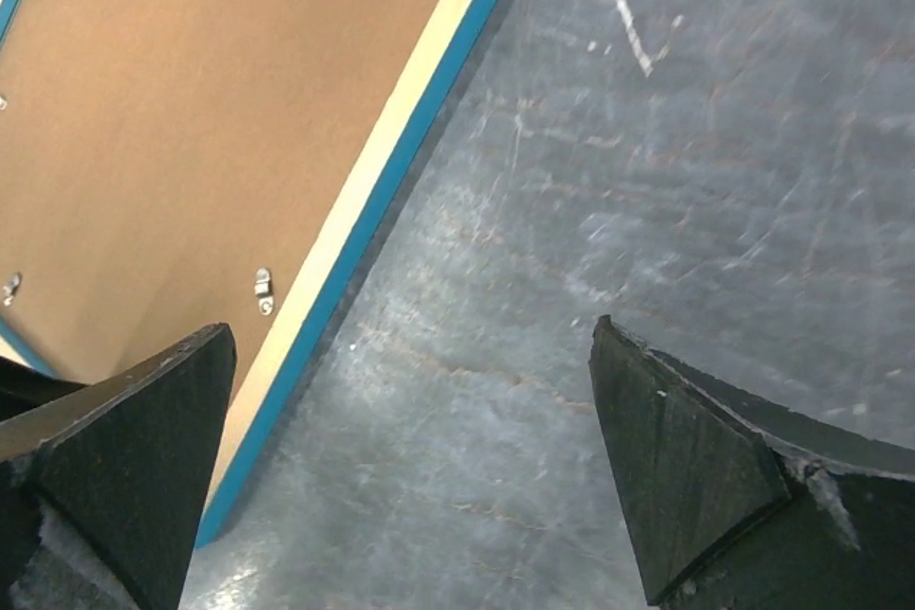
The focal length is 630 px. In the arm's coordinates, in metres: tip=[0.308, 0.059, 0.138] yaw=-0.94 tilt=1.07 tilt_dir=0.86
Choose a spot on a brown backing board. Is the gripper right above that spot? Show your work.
Brown backing board: at (211, 41)
Going straight down, the gripper lands at: (527, 342)
Gap right in the image ≈ -0.172 m
Gap up in the image ≈ 0.168 m
Image right, in the arm's axes = (cos(yaw), sin(yaw)) = (cos(-0.94), sin(-0.94)) = (0.590, -0.808)
Image up, in the arm's axes = (-sin(yaw), cos(yaw)) = (0.808, 0.590)
Move = gap right * image right + gap up * image up = -0.172 * (0.590, -0.808) + 0.168 * (0.808, 0.590) = (0.034, 0.238) m
New position = tip + move = (0.308, 0.059) + (0.034, 0.238) = (0.342, 0.297) m
Distance to move = sqrt(0.034^2 + 0.238^2) = 0.240 m
Lined up (within 0.02 m)? 0.240 >= 0.02, so no
